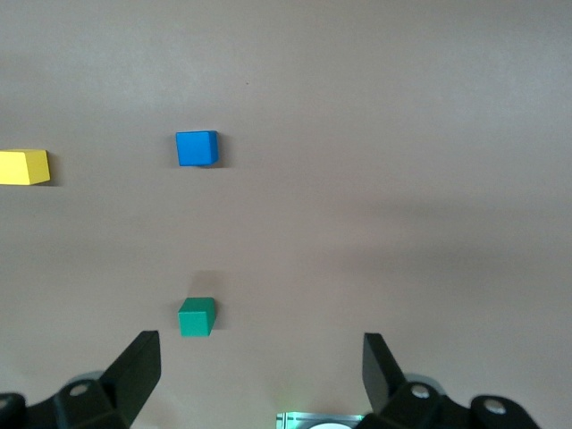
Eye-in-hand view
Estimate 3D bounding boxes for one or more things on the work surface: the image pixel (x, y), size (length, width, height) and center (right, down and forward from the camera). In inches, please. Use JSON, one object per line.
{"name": "blue cube", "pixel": [194, 148], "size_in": [2.1, 1.9, 2.0], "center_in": [-5.2, -4.1, 20.9]}
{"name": "green cube", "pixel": [197, 315], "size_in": [2.1, 2.0, 1.8], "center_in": [-6.1, 7.1, 24.0]}

